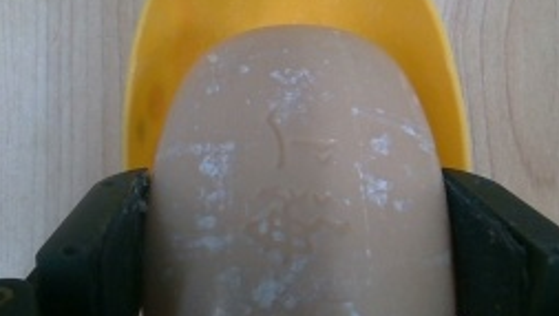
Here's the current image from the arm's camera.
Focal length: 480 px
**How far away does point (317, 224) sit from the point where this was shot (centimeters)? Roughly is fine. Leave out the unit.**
7

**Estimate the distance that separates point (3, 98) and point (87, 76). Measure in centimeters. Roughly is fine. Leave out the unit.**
3

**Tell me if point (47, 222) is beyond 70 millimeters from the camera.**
Yes

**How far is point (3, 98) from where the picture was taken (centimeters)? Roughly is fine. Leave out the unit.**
16

